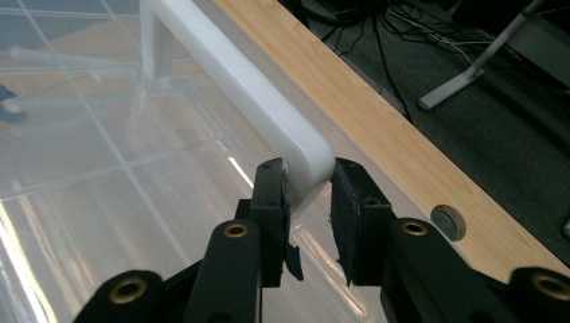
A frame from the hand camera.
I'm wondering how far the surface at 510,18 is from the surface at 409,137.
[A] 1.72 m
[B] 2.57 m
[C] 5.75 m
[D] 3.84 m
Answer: [A]
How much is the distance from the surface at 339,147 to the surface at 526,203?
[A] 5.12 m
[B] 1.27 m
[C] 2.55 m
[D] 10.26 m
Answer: [B]
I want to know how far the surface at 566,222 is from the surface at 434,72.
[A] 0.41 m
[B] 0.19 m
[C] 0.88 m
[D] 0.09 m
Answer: [C]
